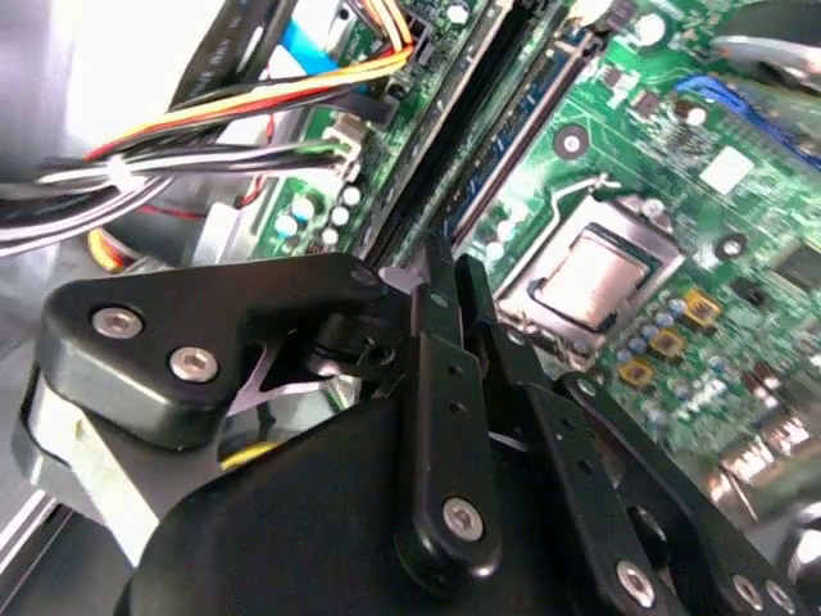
The direct distance between the green circuit board located at (725,182) and the processor socket located at (585,279) works out to 5.7 cm.
The estimated width of the processor socket located at (585,279) is 5.9 cm.
